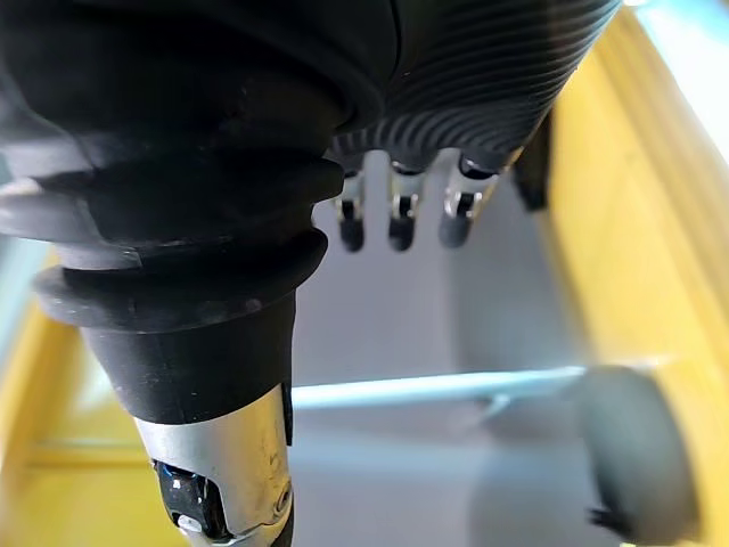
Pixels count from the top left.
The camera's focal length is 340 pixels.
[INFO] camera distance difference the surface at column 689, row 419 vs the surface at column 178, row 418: 10cm
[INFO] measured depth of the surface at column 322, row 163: 7cm
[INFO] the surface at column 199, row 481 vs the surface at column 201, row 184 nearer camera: the surface at column 201, row 184
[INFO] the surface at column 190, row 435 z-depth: 8cm
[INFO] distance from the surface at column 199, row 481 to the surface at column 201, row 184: 7cm
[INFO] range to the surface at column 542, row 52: 8cm
